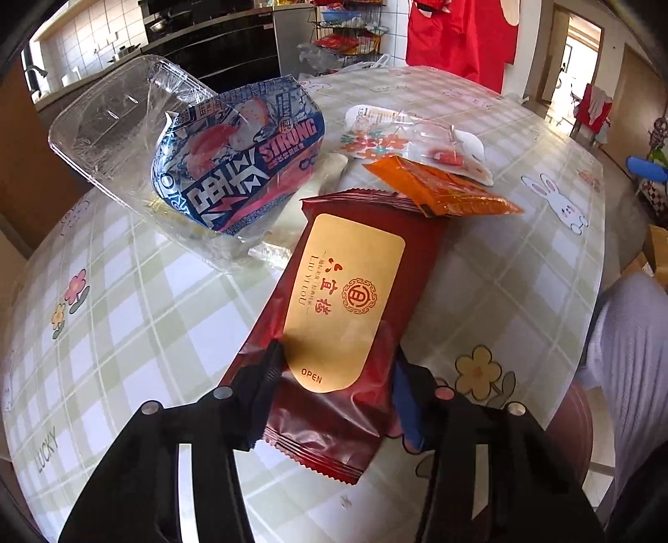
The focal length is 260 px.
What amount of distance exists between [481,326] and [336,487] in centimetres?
11.8

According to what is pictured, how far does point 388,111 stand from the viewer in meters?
0.253

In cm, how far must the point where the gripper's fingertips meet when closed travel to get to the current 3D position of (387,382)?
4.0

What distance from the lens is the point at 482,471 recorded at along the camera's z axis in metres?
0.086

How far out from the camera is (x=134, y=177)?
0.113 m

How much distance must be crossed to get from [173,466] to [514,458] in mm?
93

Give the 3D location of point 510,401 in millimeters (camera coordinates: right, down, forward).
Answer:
(101, 70, 106)

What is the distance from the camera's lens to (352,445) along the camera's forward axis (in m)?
0.091

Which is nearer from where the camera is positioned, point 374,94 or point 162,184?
point 162,184

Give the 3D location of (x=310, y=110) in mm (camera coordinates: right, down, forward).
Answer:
(-15, -117, 153)

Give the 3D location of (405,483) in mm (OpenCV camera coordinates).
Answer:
(35, 99, 91)

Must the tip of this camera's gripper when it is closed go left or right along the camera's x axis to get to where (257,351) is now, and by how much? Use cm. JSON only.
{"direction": "left", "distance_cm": 3.3}

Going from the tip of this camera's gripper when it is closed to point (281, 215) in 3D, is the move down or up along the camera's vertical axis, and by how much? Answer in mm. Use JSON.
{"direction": "up", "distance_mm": 76}

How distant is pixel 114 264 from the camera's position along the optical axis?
17.2 cm

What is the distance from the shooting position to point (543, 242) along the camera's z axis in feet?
0.541

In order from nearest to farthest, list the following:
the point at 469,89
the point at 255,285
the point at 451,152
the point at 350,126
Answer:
the point at 255,285
the point at 451,152
the point at 350,126
the point at 469,89

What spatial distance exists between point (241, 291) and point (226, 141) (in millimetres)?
91

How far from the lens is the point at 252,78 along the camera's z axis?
4.520 feet

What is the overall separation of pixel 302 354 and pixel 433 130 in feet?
0.897

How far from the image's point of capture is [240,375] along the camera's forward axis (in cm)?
8.4

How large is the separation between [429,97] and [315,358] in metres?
0.452

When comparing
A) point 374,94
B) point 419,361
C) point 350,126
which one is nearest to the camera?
point 419,361

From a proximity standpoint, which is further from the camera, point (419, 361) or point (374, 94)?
point (374, 94)

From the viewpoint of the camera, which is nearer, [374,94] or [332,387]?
[332,387]

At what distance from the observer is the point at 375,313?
0.355 feet

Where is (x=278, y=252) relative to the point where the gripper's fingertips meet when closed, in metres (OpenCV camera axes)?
(-0.031, -0.049, 0.018)

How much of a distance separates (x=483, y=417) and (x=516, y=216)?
0.193 m
